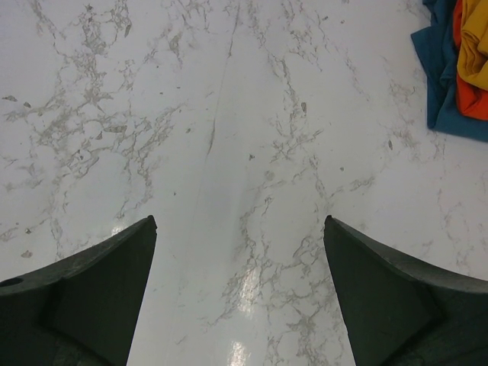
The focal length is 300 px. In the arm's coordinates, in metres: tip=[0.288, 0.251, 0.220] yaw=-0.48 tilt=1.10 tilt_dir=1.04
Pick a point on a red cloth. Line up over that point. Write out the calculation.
Red cloth: pixel (471, 98)
Going straight down, the gripper lands at: (221, 242)
Offset right in the image ~ 0.316 m
Offset up in the image ~ 0.178 m
Image right, in the arm's axes = (cos(yaw), sin(yaw)) = (cos(-0.48), sin(-0.48)) = (0.887, -0.462)
Image up, in the arm's axes = (-sin(yaw), cos(yaw)) = (0.462, 0.887)
Move = offset right * image right + offset up * image up = 0.316 * (0.887, -0.462) + 0.178 * (0.462, 0.887) = (0.363, 0.012) m
New position = tip + move = (0.288, 0.251) + (0.363, 0.012) = (0.651, 0.263) m
Length of the move = sqrt(0.363**2 + 0.012**2) = 0.363 m
Lined up before the move (within 0.02 m)? 0.363 >= 0.02, so no
